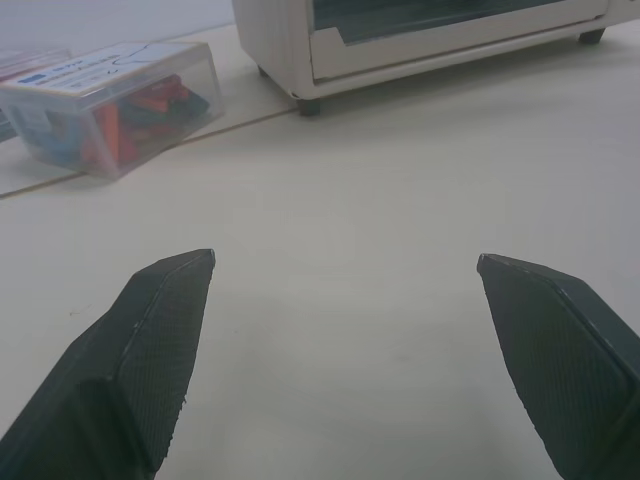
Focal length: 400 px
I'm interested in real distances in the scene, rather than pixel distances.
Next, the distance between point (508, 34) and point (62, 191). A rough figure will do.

~33 centimetres

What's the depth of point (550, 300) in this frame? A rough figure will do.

~7 centimetres

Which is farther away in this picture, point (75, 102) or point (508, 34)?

Point (508, 34)

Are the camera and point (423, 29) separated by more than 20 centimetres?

Yes

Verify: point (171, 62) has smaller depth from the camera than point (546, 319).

No

